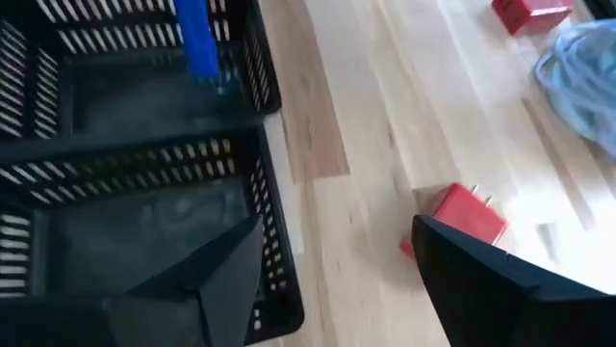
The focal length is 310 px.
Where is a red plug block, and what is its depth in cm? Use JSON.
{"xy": [529, 15], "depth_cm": 28.7}
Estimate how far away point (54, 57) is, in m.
0.217
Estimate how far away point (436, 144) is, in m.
0.251
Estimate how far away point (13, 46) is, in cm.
18.5
